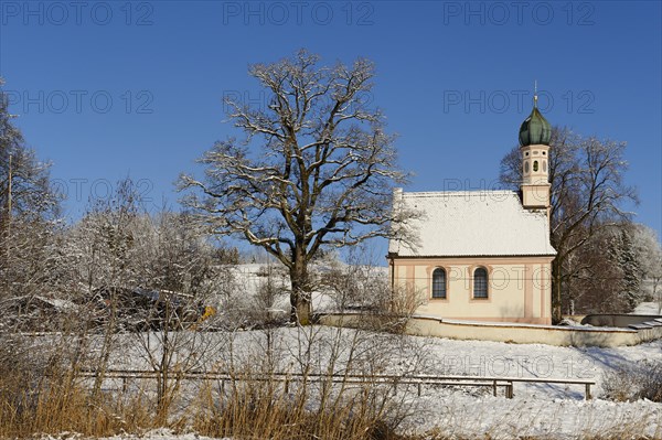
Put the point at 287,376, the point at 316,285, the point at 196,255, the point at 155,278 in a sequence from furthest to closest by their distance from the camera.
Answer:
the point at 316,285 → the point at 196,255 → the point at 155,278 → the point at 287,376

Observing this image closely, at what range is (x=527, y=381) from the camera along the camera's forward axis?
17.3 meters

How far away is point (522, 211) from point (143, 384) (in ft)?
93.3

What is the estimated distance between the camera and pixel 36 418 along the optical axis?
30.8 ft

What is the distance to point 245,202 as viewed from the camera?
27.7 metres

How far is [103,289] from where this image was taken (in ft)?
38.5

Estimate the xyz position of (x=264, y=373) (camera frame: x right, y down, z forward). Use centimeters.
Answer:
(-92, 211, 992)

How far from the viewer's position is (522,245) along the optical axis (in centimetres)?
3406

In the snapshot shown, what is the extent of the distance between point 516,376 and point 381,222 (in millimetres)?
9155

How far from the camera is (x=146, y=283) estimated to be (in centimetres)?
1264

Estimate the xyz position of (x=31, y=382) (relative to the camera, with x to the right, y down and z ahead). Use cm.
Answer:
(-409, 221, 982)

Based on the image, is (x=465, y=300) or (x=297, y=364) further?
(x=465, y=300)

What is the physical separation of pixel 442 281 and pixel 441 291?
0.49 metres

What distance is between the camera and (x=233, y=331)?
11.4 metres

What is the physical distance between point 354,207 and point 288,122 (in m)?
4.23

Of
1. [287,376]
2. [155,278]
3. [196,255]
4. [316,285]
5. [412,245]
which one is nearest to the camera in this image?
[287,376]

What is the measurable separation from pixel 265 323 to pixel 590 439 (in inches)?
501

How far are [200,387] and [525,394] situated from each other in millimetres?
10961

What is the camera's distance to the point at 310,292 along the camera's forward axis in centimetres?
2611

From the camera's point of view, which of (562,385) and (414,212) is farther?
(414,212)

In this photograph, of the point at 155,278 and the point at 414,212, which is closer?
the point at 155,278

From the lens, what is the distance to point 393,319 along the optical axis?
696 inches

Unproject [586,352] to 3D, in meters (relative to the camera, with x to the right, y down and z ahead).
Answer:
(9.53, 4.94, 26.84)
